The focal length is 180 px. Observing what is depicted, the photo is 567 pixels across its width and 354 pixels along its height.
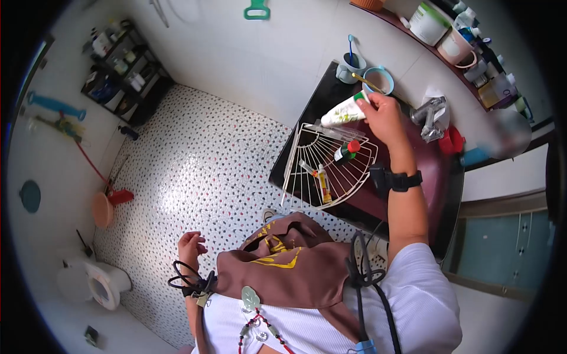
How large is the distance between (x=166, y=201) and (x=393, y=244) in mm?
1446

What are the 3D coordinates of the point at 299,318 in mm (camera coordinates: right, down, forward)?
(16, 149, 151)

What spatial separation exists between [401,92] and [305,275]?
2.262 feet

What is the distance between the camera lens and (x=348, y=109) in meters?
0.341

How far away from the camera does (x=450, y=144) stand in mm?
458

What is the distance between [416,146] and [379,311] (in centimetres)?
67.2

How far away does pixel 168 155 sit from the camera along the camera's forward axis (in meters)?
1.242

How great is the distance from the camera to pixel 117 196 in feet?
3.717

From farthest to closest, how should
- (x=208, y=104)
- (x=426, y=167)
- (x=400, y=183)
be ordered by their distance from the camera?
(x=208, y=104) → (x=426, y=167) → (x=400, y=183)

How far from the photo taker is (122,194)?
1141 millimetres

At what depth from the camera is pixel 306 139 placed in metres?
0.506

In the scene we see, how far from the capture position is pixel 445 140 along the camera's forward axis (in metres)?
0.475

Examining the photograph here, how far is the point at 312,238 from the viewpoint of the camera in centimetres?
42.6

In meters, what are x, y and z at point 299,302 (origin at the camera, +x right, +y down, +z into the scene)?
(0.017, 0.140, 0.170)

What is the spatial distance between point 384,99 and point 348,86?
36.4cm

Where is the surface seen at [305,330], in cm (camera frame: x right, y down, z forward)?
(2.1, 15.5, 13.5)

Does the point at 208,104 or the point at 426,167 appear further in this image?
the point at 208,104

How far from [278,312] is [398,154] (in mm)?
299

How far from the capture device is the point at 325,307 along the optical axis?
0.153 meters

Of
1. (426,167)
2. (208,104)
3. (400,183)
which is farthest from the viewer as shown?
(208,104)

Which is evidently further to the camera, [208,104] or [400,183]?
[208,104]

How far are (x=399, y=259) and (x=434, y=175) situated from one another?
56.6 centimetres
